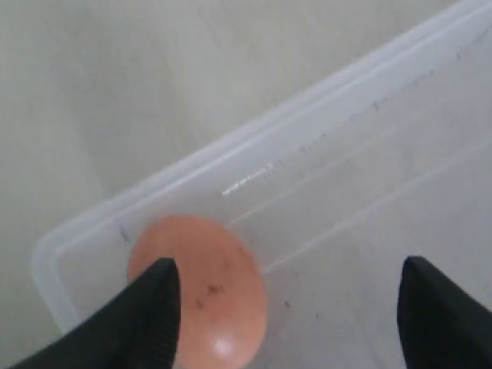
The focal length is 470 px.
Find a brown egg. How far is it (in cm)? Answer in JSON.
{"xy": [224, 299], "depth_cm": 14.3}
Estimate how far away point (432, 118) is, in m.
0.20
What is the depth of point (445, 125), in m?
0.20
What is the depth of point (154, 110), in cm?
19.9
